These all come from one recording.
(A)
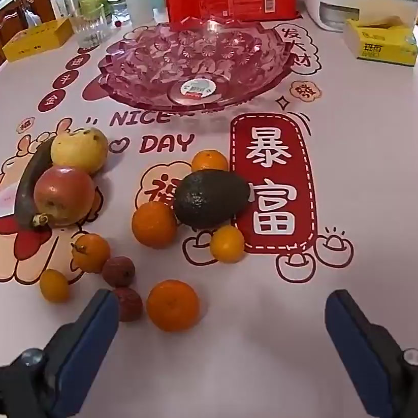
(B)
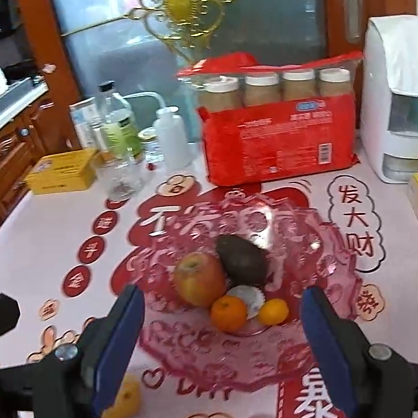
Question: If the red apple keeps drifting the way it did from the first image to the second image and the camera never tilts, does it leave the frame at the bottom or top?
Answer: Bottom.

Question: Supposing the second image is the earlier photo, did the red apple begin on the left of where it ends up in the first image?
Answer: No.

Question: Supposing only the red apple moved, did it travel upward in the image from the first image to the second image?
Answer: No.

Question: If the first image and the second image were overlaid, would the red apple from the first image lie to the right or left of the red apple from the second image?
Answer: Left.

